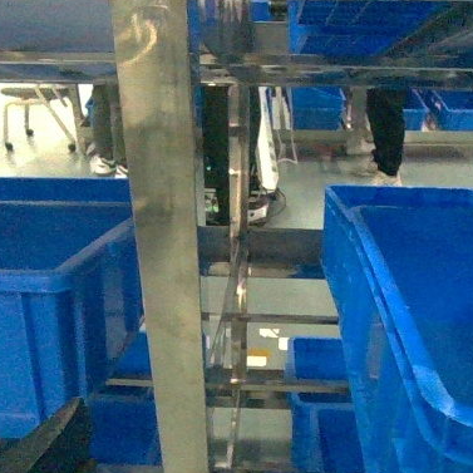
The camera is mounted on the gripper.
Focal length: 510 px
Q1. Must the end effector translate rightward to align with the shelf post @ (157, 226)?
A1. no

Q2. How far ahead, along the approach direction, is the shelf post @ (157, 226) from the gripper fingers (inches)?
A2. 8.2

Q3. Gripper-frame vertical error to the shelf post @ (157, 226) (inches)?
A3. 2.1 down

